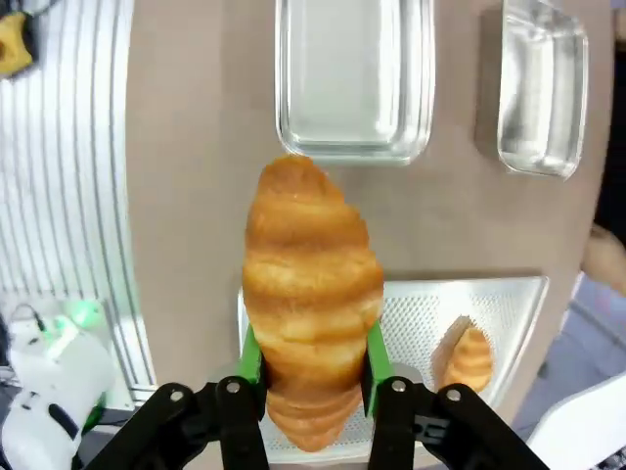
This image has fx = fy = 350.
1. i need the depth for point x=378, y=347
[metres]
0.12 m
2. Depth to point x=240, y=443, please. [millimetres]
75 mm
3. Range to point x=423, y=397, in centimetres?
10 cm
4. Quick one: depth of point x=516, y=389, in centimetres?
51 cm
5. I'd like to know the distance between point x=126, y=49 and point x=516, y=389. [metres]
0.79 m
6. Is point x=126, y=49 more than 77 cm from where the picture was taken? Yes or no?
no
